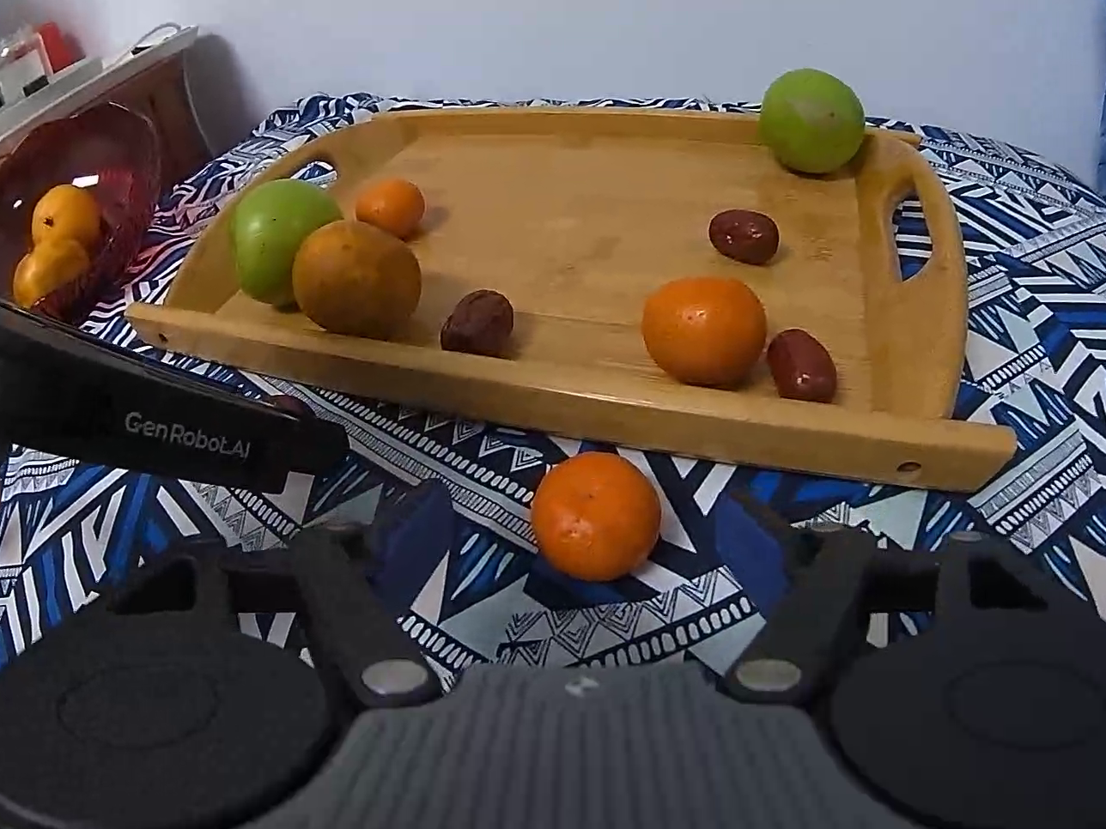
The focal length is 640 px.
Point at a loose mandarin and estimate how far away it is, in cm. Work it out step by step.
Location: (594, 514)
Edge pixels: (531, 517), (661, 517)
Span in pixels = 661 − 531 = 130 px
Real span ≈ 3.5 cm
Distance = focal length × real span / span in pixels = 640 × 3.5 / 130 = 17.2 cm
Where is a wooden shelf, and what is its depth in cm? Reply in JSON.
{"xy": [171, 89], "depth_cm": 57.2}
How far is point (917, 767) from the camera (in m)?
0.040
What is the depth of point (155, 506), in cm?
20.5
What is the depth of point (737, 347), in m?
0.193
